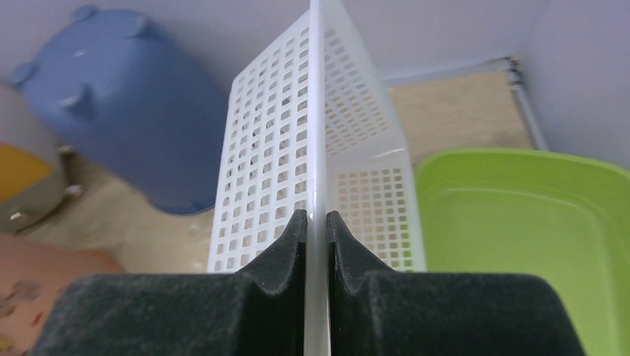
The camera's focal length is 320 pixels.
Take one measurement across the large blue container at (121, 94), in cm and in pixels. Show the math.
Physical span ≈ 19.0 cm
Opposite edges: (92, 160), (191, 58)
Apparent span = √((191 - 92)² + (160 - 58)²) = 142 px
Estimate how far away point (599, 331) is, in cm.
37.5
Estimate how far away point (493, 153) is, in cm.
42.9
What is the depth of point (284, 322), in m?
0.052
